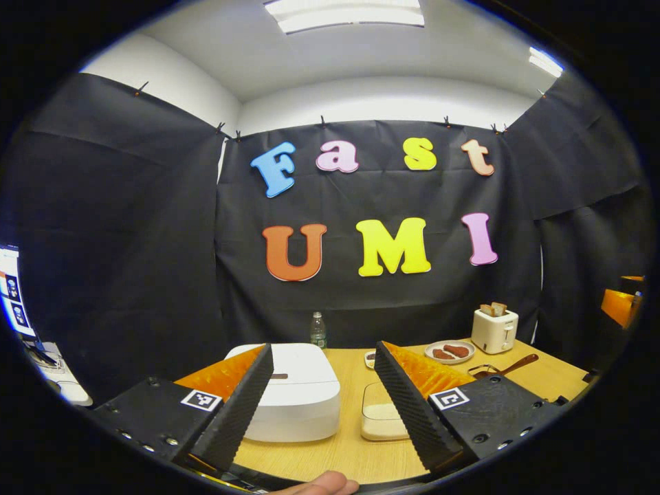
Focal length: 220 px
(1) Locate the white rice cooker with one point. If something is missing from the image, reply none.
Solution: <293, 392>
